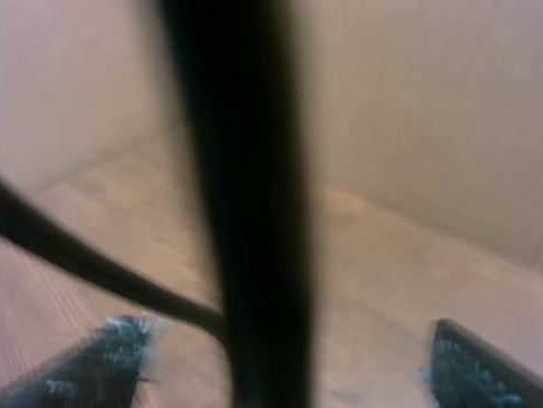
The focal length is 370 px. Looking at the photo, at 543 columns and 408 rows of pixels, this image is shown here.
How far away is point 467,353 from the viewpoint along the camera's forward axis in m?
0.07

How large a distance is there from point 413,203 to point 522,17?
0.820ft

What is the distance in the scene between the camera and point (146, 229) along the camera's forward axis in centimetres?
57.0

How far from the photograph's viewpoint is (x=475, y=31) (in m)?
0.34

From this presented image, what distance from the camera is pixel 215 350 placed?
0.39 metres

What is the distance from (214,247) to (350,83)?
289 mm

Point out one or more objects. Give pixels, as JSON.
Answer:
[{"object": "blurred black cord", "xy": [239, 170]}]

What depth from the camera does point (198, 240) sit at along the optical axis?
531 millimetres

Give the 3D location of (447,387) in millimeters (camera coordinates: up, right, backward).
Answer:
(-43, 42, -84)

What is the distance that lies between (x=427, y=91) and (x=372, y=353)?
29.2 cm

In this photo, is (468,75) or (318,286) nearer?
(468,75)

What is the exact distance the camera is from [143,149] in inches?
31.42

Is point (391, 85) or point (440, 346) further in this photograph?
point (391, 85)

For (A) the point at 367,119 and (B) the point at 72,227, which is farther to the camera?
(B) the point at 72,227

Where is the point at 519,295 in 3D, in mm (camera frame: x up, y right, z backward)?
(-100, 271, -383)

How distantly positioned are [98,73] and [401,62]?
57.5cm

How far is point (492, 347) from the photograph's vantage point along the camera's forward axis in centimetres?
34.2

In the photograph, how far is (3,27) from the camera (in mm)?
600
